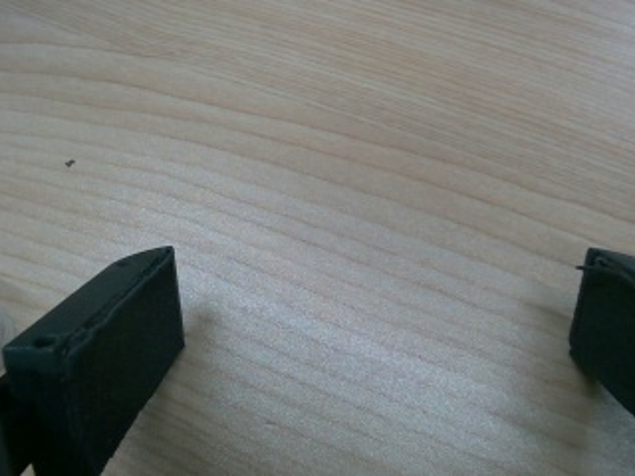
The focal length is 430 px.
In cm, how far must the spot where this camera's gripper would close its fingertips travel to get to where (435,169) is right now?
3.2

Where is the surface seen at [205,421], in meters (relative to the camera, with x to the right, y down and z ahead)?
(-0.023, 0.039, 0.092)

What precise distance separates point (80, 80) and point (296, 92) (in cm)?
6.9

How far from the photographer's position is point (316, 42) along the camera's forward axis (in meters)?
0.143

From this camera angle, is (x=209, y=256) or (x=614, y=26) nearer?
(x=209, y=256)

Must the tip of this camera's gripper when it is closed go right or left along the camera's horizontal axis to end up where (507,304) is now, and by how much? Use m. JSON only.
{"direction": "right", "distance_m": 0.031}

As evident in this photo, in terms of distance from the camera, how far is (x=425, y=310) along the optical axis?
0.100 metres

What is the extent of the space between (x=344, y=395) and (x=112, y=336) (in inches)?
1.95

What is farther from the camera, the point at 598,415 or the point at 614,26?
the point at 614,26

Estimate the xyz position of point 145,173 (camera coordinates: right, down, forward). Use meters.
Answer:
(-0.047, -0.018, 0.121)

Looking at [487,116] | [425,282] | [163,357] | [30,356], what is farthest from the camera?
[487,116]

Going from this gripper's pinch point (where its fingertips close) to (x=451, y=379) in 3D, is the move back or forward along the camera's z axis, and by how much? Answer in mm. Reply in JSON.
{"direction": "back", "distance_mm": 19}

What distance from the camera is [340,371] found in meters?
0.095

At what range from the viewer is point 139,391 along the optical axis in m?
0.073

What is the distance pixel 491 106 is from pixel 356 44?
48mm

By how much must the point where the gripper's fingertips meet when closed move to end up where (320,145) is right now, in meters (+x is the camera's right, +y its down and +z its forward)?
(-0.013, -0.033, 0.011)

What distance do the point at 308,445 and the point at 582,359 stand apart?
2.41 inches

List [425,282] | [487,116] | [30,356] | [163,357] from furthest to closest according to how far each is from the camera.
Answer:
[487,116]
[425,282]
[163,357]
[30,356]

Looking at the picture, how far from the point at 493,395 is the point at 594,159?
73 mm

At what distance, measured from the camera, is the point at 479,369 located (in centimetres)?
9.3

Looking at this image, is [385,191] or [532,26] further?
[532,26]

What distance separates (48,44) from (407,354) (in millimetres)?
152

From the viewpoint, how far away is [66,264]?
11.0 cm

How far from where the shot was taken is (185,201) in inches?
4.59

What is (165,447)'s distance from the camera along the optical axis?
0.090 meters

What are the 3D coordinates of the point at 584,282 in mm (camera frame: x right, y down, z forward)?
(50, 8, 78)

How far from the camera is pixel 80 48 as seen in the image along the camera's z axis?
14.6 centimetres
